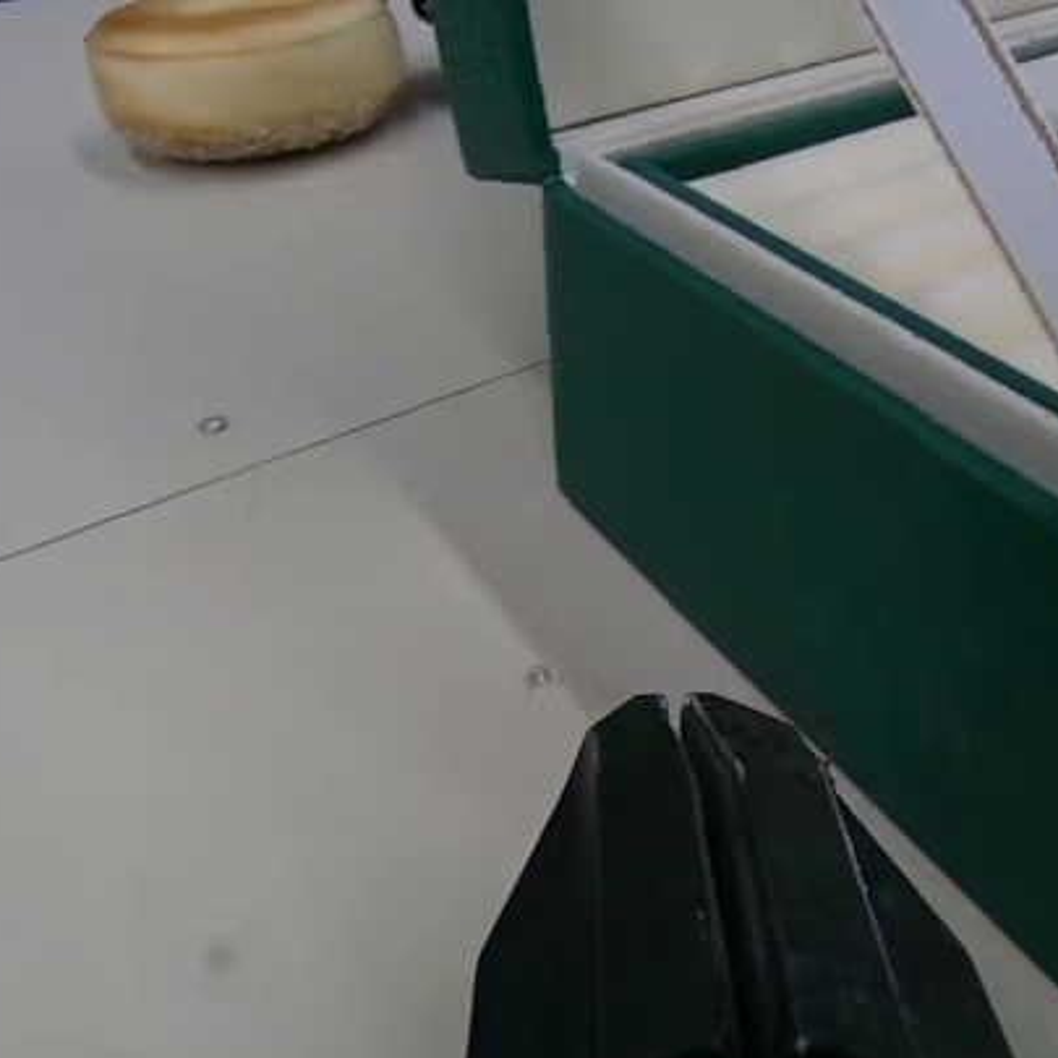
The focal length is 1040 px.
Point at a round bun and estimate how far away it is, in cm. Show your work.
Pixel: (205, 79)
Edges: (95, 80), (403, 80)
Size in pixels = 403 - 95 = 308 px
True size ≈ 8.8 cm
Distance from the camera = focal length * true size / size in pixels = 1040 * 8.8 / 308 = 29.7 cm
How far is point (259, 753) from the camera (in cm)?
15.1
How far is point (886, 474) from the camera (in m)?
0.12
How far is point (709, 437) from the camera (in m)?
0.14
